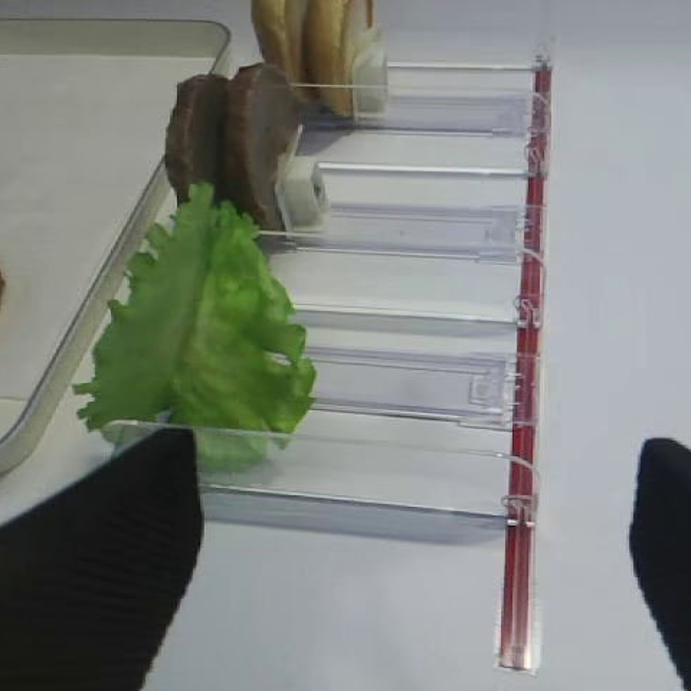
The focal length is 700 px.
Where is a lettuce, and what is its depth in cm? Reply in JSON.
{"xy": [203, 349], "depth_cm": 29.5}
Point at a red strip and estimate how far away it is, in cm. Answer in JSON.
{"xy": [520, 536], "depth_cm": 29.5}
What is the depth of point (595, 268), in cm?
38.2
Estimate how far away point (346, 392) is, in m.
0.344
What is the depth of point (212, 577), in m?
0.293
